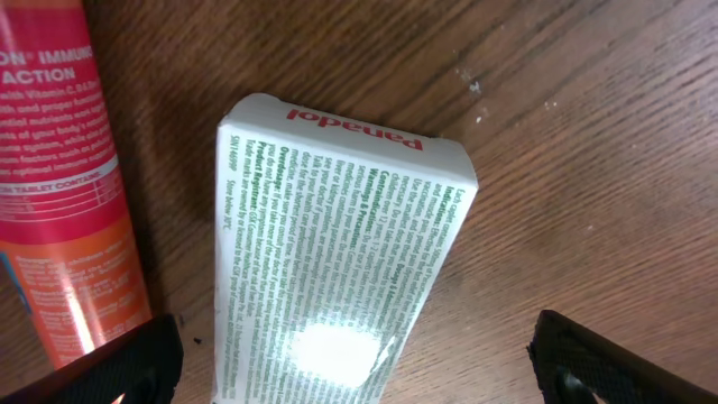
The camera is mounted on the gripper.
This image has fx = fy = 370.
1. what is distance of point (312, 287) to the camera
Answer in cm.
8.2 cm.
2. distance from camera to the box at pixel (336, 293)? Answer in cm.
8.3 cm.
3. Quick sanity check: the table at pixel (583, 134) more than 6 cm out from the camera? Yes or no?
Yes.
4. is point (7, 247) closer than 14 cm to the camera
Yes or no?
Yes.
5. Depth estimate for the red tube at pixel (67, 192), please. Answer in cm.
7.9 cm.
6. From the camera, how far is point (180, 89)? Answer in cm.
9.1 cm.
